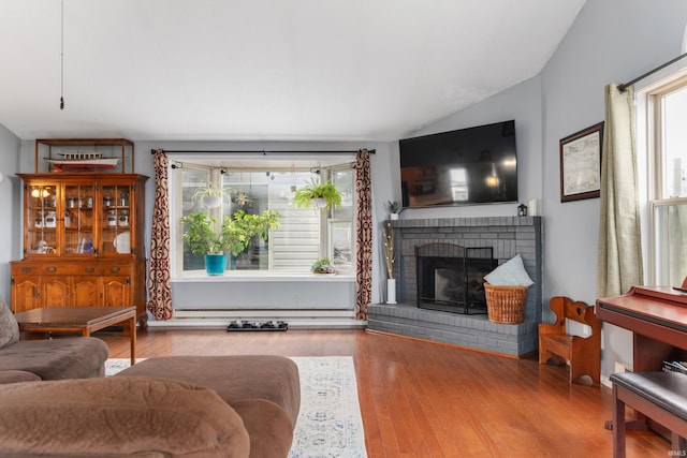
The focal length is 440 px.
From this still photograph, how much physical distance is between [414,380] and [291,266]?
3.00 m

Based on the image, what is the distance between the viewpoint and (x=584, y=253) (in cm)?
354

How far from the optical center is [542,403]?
2.93 m

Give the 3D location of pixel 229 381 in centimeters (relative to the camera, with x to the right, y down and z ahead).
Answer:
(-52, 70, 199)

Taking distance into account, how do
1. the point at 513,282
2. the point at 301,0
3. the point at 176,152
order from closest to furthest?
the point at 301,0, the point at 513,282, the point at 176,152

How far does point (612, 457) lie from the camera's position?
2.21m

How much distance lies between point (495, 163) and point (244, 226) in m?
3.32

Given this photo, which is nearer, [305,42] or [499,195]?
[305,42]

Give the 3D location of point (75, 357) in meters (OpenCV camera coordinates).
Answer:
(-1.63, 0.78, 2.65)

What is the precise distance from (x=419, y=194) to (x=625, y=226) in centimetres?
248

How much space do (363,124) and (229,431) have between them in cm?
445

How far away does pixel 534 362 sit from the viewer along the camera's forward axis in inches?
154

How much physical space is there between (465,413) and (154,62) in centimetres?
386

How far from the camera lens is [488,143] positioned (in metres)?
4.46

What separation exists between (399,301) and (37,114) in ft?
15.3

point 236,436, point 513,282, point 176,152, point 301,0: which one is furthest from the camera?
point 176,152

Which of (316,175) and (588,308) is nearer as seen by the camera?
(588,308)

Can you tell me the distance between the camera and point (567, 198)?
3.76 m

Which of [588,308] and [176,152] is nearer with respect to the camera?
[588,308]

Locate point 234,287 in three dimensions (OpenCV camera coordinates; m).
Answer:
(-1.38, 0.75, 5.52)

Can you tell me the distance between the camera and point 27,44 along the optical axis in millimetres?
3740

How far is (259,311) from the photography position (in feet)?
18.1

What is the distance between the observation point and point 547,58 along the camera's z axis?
4016 millimetres
